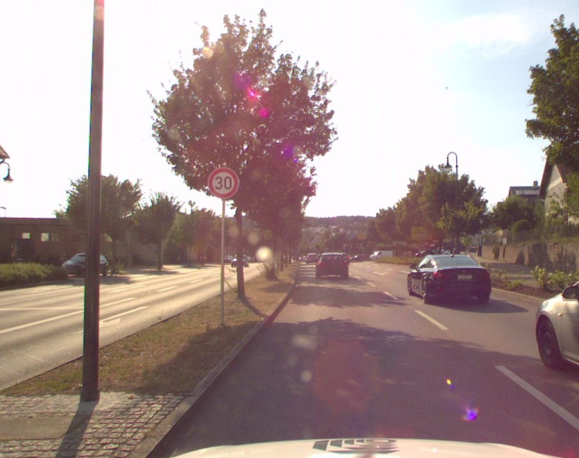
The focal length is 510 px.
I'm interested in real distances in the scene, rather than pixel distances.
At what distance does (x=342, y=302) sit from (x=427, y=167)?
108 feet

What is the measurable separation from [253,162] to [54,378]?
8.40m

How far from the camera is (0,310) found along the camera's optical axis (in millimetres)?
15224

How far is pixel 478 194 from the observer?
35.7 m

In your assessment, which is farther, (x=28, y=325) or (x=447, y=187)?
(x=447, y=187)

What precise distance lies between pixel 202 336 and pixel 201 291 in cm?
1181

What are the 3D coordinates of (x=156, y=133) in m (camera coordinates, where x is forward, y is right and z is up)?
(14.89, -3.60, 2.63)

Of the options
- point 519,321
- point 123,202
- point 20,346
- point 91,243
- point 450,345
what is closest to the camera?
point 91,243

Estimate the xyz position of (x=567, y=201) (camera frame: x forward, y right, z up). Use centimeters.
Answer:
(2836, 1639, 159)

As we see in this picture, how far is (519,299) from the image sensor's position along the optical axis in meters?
14.3

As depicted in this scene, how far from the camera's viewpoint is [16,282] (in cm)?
2467

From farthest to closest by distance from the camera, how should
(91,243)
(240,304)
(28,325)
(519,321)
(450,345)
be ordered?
1. (240,304)
2. (28,325)
3. (519,321)
4. (450,345)
5. (91,243)

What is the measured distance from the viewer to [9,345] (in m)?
9.14

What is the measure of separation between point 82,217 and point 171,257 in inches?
2708

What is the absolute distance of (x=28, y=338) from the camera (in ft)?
32.4

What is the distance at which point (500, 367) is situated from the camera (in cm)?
614

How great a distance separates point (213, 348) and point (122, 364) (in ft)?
4.53

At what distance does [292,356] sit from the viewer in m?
7.36

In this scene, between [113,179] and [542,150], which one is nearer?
[542,150]

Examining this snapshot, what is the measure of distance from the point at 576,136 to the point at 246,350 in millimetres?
9144

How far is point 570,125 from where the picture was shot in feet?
36.5

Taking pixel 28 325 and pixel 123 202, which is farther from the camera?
pixel 123 202

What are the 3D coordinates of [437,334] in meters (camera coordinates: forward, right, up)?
(8.73, 2.64, -1.85)
